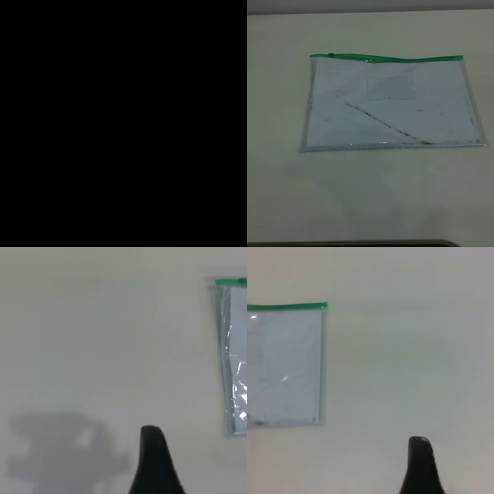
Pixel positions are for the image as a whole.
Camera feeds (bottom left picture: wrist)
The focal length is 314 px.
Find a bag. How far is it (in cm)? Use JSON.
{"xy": [245, 361], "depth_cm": 47.8}
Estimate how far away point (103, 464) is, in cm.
43.8
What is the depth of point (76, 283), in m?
0.490
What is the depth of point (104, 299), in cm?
48.9
